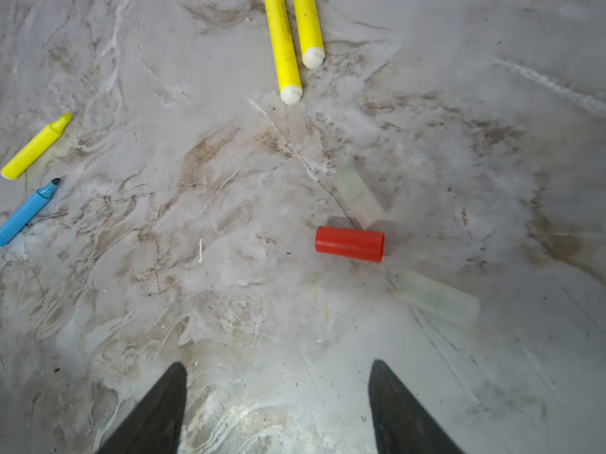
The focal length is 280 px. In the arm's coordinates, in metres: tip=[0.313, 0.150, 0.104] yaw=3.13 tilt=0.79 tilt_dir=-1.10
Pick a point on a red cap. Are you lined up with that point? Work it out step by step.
Red cap: pixel (355, 244)
Going straight down, the gripper lands at: (336, 333)
Gap right in the picture ≈ 0.016 m
Gap up in the picture ≈ 0.048 m
Picture right, in the arm's axes = (cos(yaw), sin(yaw)) = (cos(3.13), sin(3.13)) = (-1.000, 0.012)
Picture up, in the arm's axes = (-sin(yaw), cos(yaw)) = (-0.012, -1.000)
Move = gap right · picture right + gap up · picture up = 0.016 · (-1.000, 0.012) + 0.048 · (-0.012, -1.000) = (-0.017, -0.048) m
Goal = tip + move = (0.313, 0.150) + (-0.017, -0.048) = (0.296, 0.102) m
Distance to move = √((-0.017)² + (-0.048)²) = 0.051 m
Lined up (within 0.02 m)? 0.051 ≥ 0.02, so no
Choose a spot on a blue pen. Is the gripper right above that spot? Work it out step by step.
Blue pen: pixel (37, 200)
Going straight down, the gripper lands at: (336, 333)
Gap right in the picture ≈ -0.312 m
Gap up in the picture ≈ 0.107 m
Picture right, in the arm's axes = (cos(yaw), sin(yaw)) = (cos(3.13), sin(3.13)) = (-1.000, 0.012)
Picture up, in the arm's axes = (-sin(yaw), cos(yaw)) = (-0.012, -1.000)
Move = gap right · picture right + gap up · picture up = -0.312 · (-1.000, 0.012) + 0.107 · (-0.012, -1.000) = (0.311, -0.111) m
Goal = tip + move = (0.313, 0.150) + (0.311, -0.111) = (0.624, 0.039) m
Distance to move = √(0.311² + (-0.111)²) = 0.330 m
Lined up (within 0.02 m)? 0.330 ≥ 0.02, so no
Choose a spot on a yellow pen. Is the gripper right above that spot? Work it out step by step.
Yellow pen: pixel (49, 135)
Going straight down, the gripper lands at: (336, 333)
Gap right in the picture ≈ -0.308 m
Gap up in the picture ≈ 0.176 m
Picture right, in the arm's axes = (cos(yaw), sin(yaw)) = (cos(3.13), sin(3.13)) = (-1.000, 0.012)
Picture up, in the arm's axes = (-sin(yaw), cos(yaw)) = (-0.012, -1.000)
Move = gap right · picture right + gap up · picture up = -0.308 · (-1.000, 0.012) + 0.176 · (-0.012, -1.000) = (0.306, -0.180) m
Goal = tip + move = (0.313, 0.150) + (0.306, -0.180) = (0.619, -0.030) m
Distance to move = √(0.306² + (-0.180)²) = 0.355 m
Lined up (within 0.02 m)? 0.355 ≥ 0.02, so no
